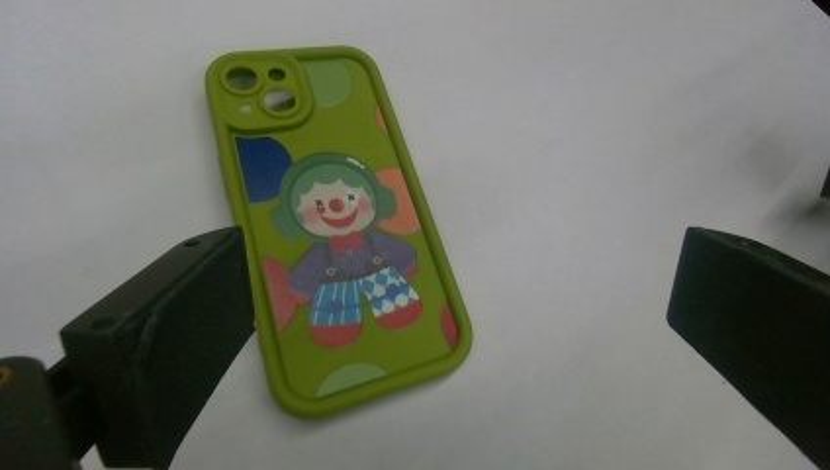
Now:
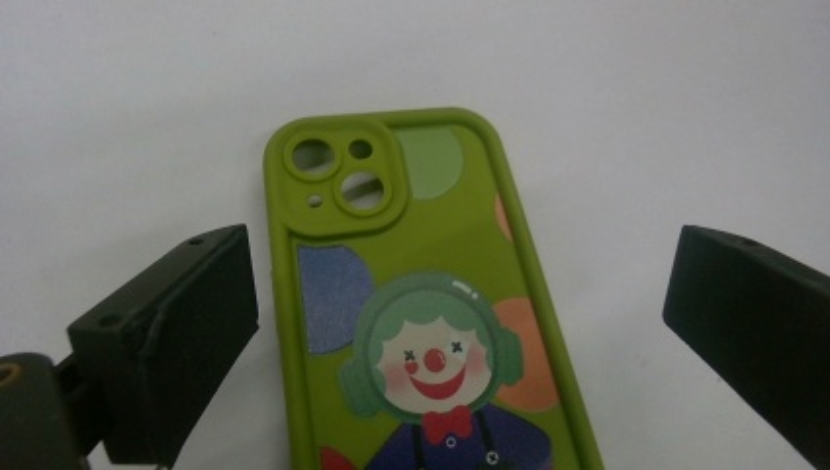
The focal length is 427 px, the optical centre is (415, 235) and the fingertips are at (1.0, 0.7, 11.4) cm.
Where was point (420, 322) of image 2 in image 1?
[325, 183]
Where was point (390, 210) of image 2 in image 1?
[301, 114]
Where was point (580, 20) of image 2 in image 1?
out of view
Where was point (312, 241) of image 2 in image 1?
[246, 134]
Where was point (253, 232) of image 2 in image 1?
[202, 130]
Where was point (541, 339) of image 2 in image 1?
[408, 192]
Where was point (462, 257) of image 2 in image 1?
[353, 143]
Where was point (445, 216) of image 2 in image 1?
[340, 118]
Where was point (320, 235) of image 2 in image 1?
[251, 130]
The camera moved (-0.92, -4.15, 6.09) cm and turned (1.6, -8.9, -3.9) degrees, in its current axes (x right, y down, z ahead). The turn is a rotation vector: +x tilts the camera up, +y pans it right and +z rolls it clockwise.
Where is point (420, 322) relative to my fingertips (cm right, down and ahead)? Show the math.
In image 1: (325, 183)
Lens distortion: small
Corrected for the turn = (325, 183) rotated by (-1.6, 8.9, 3.9) degrees = (396, 192)
Shift in y = 192 - 322 = -130 px
Pixels from centre = 192 - 235 = -43 px
Depth = (focal length * move down - pixels from centre * move ahead) / shift = (427 * (-4.15) - (-43) * 6.09) / (-130) = (-1772.05 - (-261.87)) / (-130) = -1510.18 / (-130) = 11.6 cm
Right of the camera = (x - centre x) * depth / focal length = (420 - 415) * 11.6 / 427 = 0.1 cm
Down from the camera = (y - centre y) * depth / focal length = (322 - 235) * 11.6 / 427 = 2.4 cm
Offset = (right, down, depth) - fingertips = (0.1, 2.4, 11.6) - (1.0, 0.7, 11.4) = (-0.9, 1.7, 0.2) cm
Would the fingertips close on that exact spot? maybe
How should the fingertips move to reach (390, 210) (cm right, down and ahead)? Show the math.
In image 1: (301, 114)
Lens distortion: small
Corrected for the turn = (301, 114) rotated by (-1.6, 8.9, 3.9) degrees = (378, 125)
Shift in y = 125 - 210 = -85 px
Pixels from centre = 125 - 235 = -110 px
Depth = (focal length * move down - pixels from centre * move ahead) / shift = (427 * (-4.15) - (-110) * 6.09) / (-85) = (-1772.05 - (-669.9)) / (-85) = -1102.15 / (-85) = 13.0 cm
Right of the camera = (x - centre x) * depth / focal length = (390 - 415) * 13.0 / 427 = -0.8 cm
Down from the camera = (y - centre y) * depth / focal length = (210 - 235) * 13.0 / 427 = -0.8 cm
Offset = (right, down, depth) - fingertips = (-0.8, -0.8, 13.0) - (1.0, 0.7, 11.4) = (-1.8, -1.5, 1.6) cm
Would the fingertips close on that exact spot? no
